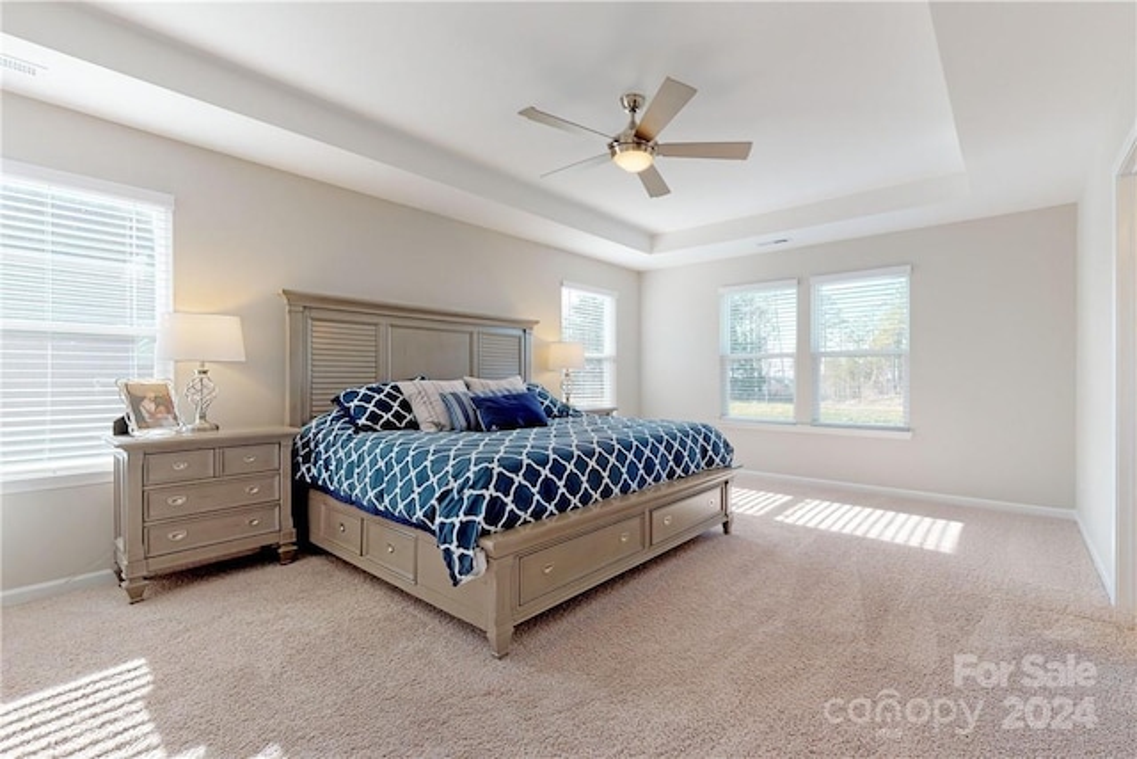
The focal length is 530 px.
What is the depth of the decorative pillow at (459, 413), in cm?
356.6
